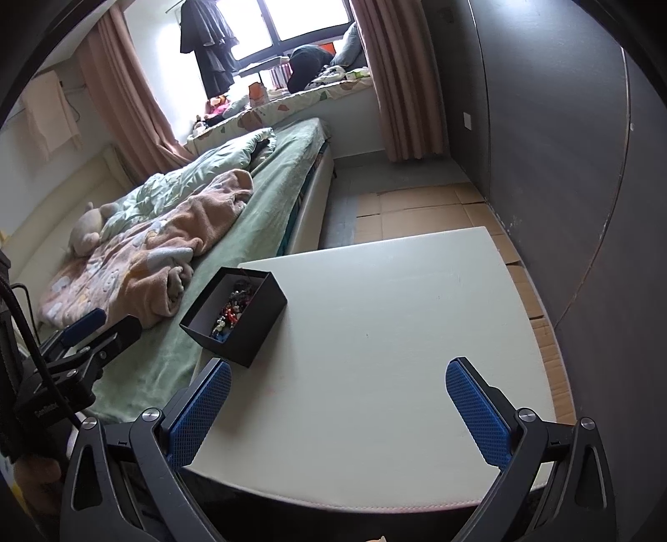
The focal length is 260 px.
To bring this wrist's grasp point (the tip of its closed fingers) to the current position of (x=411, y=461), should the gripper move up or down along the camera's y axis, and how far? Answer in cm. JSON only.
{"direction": "down", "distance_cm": 11.6}

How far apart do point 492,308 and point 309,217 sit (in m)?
0.774

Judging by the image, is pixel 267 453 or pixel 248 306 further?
pixel 248 306

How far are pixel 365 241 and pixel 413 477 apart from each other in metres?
1.004

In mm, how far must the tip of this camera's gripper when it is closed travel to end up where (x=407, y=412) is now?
134

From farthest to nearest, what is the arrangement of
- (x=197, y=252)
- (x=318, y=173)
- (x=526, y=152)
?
(x=318, y=173) > (x=526, y=152) > (x=197, y=252)

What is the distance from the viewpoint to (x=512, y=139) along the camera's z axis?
0.635 metres

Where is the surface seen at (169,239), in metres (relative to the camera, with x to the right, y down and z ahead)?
(-0.392, -0.111, 0.499)

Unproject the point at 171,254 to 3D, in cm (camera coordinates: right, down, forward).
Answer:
(-33.9, -6.6, 44.6)

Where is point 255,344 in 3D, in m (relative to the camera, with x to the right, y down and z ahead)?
(-0.102, 0.071, 0.304)

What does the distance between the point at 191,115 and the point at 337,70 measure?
137.7 centimetres

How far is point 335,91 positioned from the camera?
4.213ft

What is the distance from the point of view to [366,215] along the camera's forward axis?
1.236m

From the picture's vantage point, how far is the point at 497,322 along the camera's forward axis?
0.790 feet

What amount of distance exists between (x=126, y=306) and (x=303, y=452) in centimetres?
42.9

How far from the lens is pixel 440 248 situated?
0.341 metres

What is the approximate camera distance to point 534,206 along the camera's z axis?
622 mm

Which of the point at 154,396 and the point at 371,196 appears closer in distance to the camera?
the point at 154,396

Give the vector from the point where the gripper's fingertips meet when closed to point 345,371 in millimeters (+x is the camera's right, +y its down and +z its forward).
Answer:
(7, 54, 134)

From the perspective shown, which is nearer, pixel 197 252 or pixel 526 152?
pixel 197 252

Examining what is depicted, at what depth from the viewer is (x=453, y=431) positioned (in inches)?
7.37

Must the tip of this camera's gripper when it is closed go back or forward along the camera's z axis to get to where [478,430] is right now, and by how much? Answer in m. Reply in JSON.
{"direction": "back", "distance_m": 0.059}

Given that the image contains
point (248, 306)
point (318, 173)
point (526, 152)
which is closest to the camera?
point (248, 306)

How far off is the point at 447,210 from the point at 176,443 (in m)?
1.257

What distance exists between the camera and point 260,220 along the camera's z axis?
1.913 feet

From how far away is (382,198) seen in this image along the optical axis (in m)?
1.308

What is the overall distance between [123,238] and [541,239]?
1588mm
